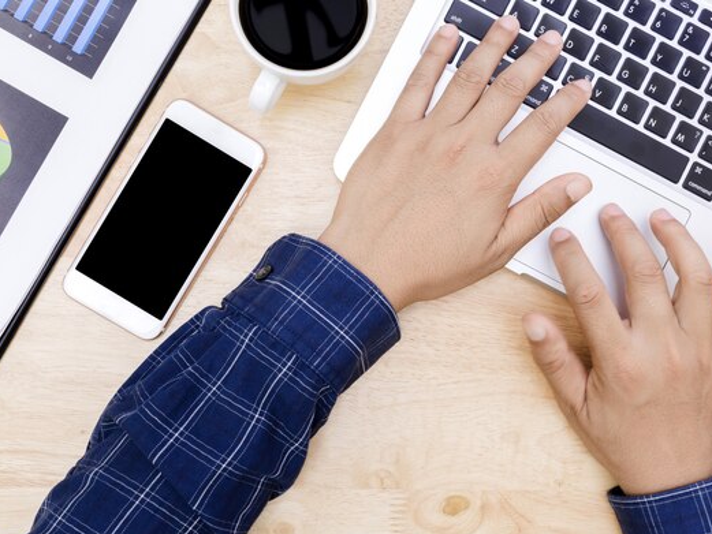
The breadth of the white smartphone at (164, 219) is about 6.2 centimeters.
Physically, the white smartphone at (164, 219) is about 12.8 centimeters in length.
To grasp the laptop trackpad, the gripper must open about 9.7 centimeters.
